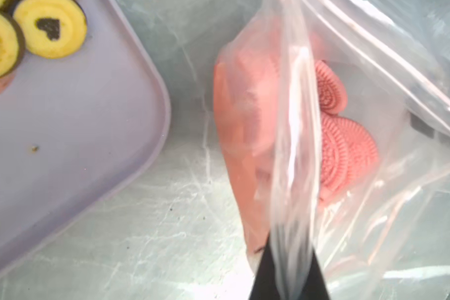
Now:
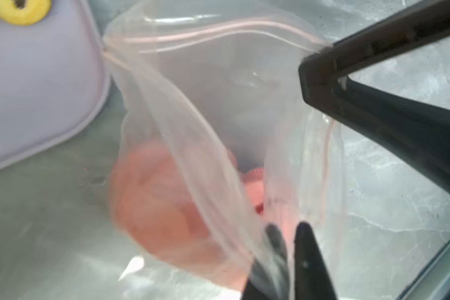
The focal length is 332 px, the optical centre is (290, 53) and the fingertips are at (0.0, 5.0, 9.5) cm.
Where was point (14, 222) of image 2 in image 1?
[101, 266]
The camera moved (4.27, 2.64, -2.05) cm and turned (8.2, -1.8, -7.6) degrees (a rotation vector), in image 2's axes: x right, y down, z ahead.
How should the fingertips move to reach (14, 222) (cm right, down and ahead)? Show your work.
In image 1: (101, 266)
Lens distortion: small
Without the rotation = (101, 266) rotated by (-8.2, 1.8, 7.6) degrees = (64, 305)
Parallax in y = 305 − 222 = 83 px
Pixels from centre = 305 − 53 = 252 px
Depth = (focal length × move down − pixels from centre × move ahead) / parallax = (332 × 2.64 − 252 × (-2.05)) / 83 = (876.48 − (-516.6)) / 83 = 1393.08 / 83 = 16.8 cm
Right of the camera ≈ -14.0 cm
Down from the camera ≈ 8.0 cm
From the fingertips = (right, down, depth) − fingertips = (-14.0, 8.0, 16.8) − (0.0, 5.0, 9.5) = (-14.0, 3.0, 7.3) cm
Between the fingers? no
